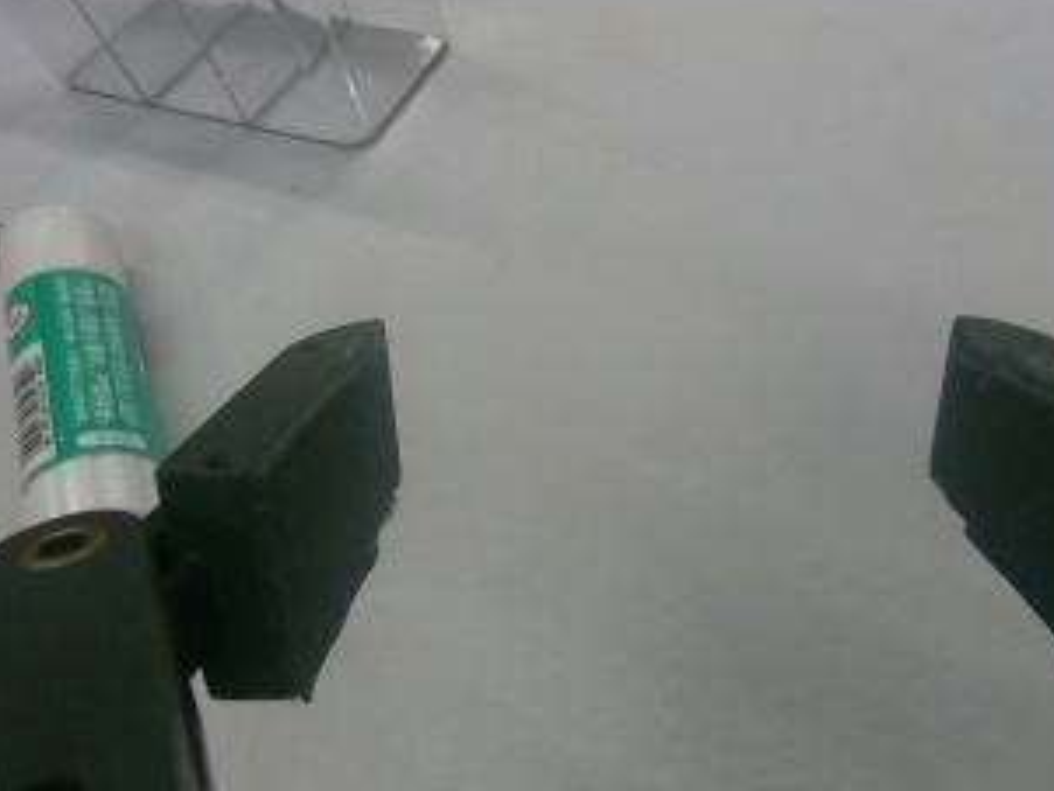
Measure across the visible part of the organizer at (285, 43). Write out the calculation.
Actual span ≈ 13.2 cm
Edges: (36, 49), (446, 49)
Span in pixels = 446 - 36 = 410 px
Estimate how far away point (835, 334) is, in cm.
17.8
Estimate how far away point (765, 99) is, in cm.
22.6
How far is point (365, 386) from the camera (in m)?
0.089
